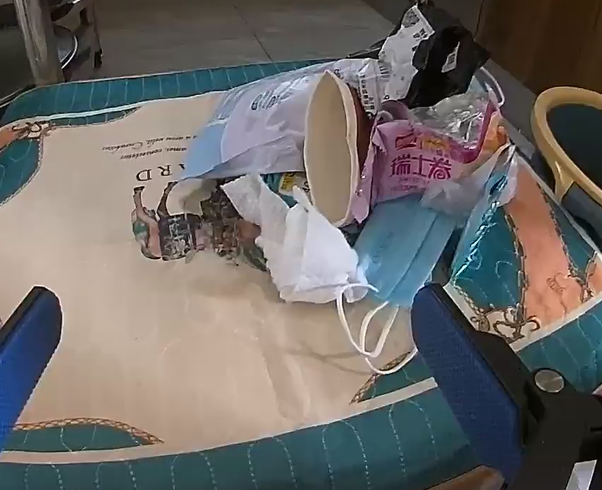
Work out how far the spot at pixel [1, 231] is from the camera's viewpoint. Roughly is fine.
0.27 m
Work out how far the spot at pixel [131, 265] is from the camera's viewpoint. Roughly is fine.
0.27 m
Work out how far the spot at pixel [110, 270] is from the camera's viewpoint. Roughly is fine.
0.26 m
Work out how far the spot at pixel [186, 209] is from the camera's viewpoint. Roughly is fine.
0.30 m
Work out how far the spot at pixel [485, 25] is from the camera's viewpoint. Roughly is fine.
0.81 m
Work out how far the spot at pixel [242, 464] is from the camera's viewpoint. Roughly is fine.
0.19 m
